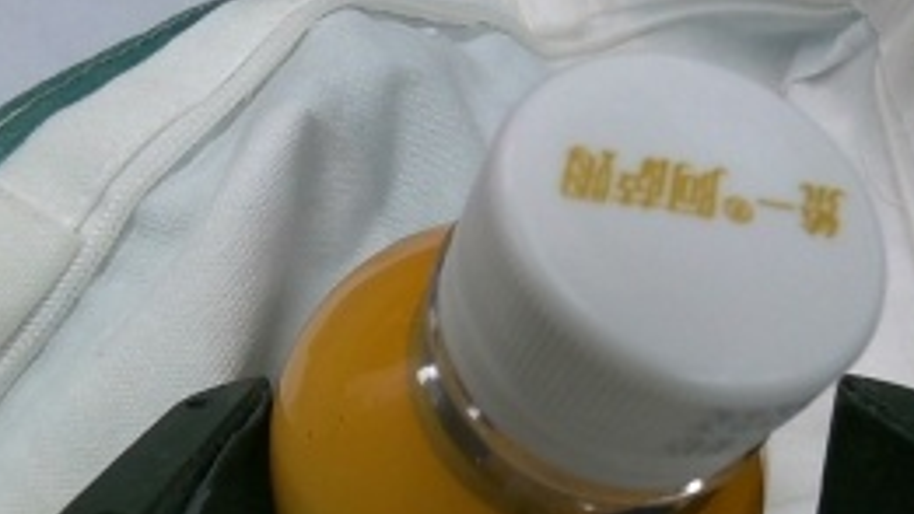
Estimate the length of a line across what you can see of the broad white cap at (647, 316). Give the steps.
True span ≈ 2.8 cm
Endpoints: (578, 474), (751, 80)
Apparent span = √((751 − 578)² + (474 − 80)²) = 430 px
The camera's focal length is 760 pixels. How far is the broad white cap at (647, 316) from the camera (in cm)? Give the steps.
Distance = focal length × true span ÷ apparent span = 760 × 2.8 ÷ 430 = 4.9 cm
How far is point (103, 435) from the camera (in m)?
0.114
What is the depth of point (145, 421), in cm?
11.4
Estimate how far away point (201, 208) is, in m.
0.123
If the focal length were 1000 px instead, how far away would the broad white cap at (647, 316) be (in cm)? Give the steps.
Distance = focal length × true span ÷ apparent span = 1000 × 2.8 ÷ 430 = 6.5 cm
